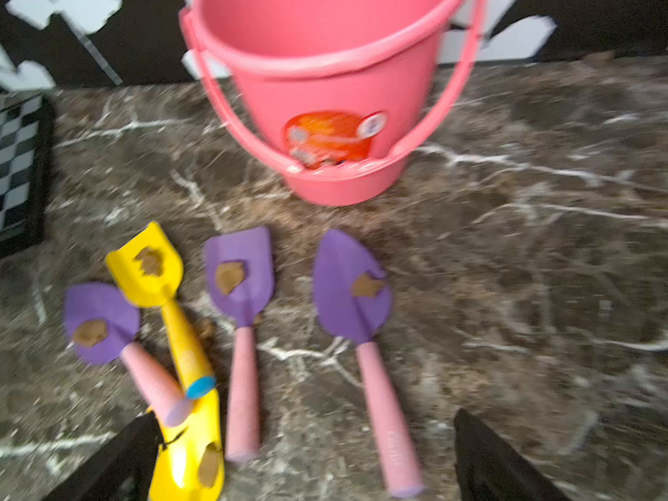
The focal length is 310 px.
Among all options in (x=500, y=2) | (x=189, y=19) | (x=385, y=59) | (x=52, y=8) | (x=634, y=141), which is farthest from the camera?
(x=52, y=8)

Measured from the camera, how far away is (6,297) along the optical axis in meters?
0.34

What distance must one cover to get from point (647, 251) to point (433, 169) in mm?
196

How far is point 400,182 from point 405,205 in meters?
0.03

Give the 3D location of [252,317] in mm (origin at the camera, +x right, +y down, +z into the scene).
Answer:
(-83, 63, 298)

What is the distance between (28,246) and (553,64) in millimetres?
715

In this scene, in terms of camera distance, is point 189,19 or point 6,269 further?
point 6,269

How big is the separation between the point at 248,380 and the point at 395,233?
200 millimetres

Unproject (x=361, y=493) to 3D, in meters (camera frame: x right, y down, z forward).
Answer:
(0.020, 0.178, 0.240)

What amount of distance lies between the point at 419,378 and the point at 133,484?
238 millimetres

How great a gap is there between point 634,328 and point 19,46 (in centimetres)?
91.8

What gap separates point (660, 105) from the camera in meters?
0.37

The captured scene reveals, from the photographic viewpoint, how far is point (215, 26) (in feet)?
0.79

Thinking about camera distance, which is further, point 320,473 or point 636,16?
point 636,16

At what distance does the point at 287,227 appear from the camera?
34.8 centimetres

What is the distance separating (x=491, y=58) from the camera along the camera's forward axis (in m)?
0.46

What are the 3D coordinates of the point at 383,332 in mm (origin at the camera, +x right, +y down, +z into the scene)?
(44, 72, 291)

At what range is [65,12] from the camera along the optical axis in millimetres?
437

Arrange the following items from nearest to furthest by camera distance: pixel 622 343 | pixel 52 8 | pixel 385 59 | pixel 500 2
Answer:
1. pixel 385 59
2. pixel 622 343
3. pixel 500 2
4. pixel 52 8

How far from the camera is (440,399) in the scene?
265 mm

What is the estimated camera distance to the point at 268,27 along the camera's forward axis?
303 mm

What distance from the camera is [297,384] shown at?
0.904 ft

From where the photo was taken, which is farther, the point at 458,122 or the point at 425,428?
the point at 458,122
